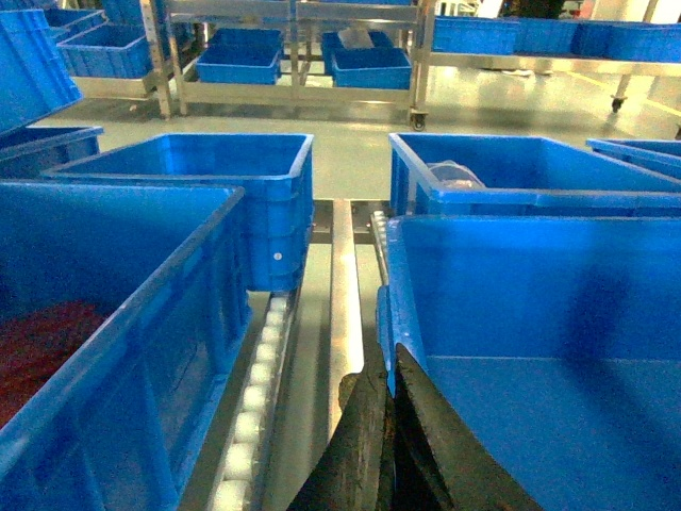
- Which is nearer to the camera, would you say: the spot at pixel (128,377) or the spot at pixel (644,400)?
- The spot at pixel (128,377) is closer to the camera.
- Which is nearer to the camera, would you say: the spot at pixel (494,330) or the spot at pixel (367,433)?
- The spot at pixel (367,433) is closer to the camera.
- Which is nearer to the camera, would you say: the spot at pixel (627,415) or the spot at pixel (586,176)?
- The spot at pixel (627,415) is closer to the camera.
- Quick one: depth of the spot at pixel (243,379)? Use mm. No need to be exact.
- The camera is 475 millimeters from the spot at pixel (243,379).
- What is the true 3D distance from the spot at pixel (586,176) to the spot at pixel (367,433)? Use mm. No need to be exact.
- It's about 845 millimeters.
